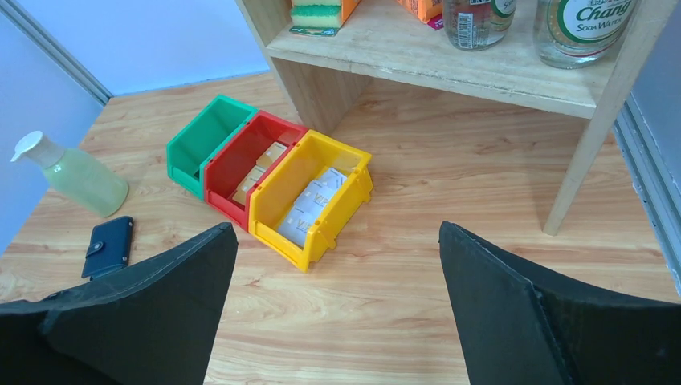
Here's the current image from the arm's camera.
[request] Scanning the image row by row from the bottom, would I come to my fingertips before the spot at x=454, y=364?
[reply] no
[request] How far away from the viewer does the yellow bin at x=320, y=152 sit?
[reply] roughly 21.6 inches
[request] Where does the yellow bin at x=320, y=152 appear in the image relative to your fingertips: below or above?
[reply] above
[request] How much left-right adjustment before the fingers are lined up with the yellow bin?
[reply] left: 0.9 inches
